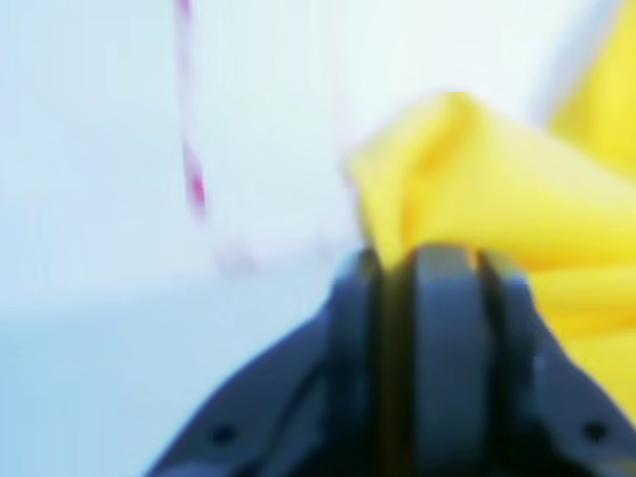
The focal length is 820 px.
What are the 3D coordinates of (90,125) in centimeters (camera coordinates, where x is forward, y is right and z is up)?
(48.1, -12.2, 5.9)

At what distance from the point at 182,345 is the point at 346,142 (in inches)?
5.00

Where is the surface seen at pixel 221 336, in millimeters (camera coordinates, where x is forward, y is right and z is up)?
(401, -45, -48)

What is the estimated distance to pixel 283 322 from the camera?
39.0 centimetres

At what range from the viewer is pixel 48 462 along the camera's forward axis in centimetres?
41.9

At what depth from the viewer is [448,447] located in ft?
0.295

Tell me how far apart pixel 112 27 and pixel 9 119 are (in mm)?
80

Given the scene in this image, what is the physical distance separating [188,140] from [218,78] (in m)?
0.036

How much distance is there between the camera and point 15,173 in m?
0.494

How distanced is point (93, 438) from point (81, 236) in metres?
0.110

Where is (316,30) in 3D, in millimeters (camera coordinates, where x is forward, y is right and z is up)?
(434, 1, 103)

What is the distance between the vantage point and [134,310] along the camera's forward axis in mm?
428

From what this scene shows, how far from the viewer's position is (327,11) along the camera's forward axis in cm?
43.5

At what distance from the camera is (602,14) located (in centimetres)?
36.7

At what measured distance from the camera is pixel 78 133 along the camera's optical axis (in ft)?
1.584

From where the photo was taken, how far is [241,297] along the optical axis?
40.4 centimetres
